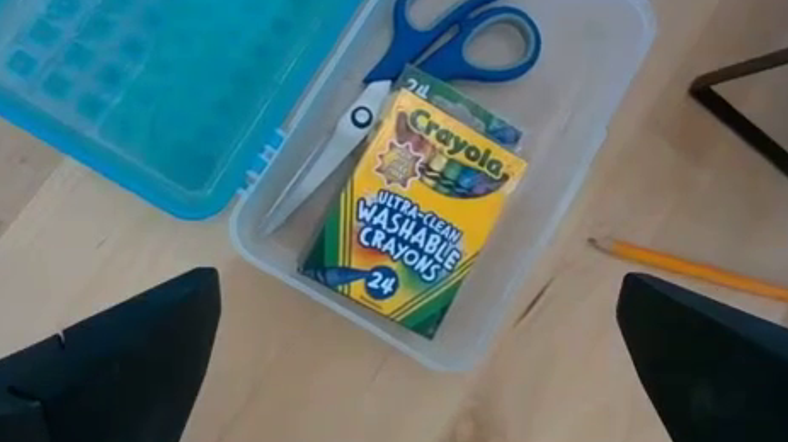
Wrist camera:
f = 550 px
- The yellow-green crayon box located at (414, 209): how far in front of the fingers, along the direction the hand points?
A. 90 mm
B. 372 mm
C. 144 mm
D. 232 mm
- C. 144 mm
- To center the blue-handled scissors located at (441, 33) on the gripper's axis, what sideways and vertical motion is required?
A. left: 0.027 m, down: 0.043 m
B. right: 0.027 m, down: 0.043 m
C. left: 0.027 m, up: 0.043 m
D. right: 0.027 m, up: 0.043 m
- D. right: 0.027 m, up: 0.043 m
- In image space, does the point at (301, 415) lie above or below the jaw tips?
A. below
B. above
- A. below
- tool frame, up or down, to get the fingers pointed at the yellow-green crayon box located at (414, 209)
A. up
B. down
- B. down
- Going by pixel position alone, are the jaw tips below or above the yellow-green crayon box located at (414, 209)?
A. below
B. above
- A. below
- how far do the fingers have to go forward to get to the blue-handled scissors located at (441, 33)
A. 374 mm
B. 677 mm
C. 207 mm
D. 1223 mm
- C. 207 mm
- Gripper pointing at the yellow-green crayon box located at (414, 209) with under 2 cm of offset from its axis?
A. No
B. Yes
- A. No
